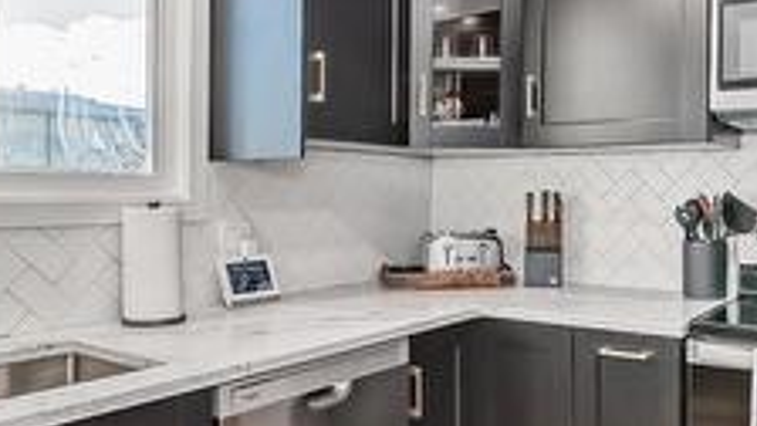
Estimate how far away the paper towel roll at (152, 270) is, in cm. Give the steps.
Endpoints: (153, 200), (153, 325)
True size ≈ 32.9 cm
Size in pixels = 325 − 200 = 125 px
Focal length ≈ 770 px
Distance = focal length × true size / size in pixels = 770 × 32.9 / 125 = 202.7 cm
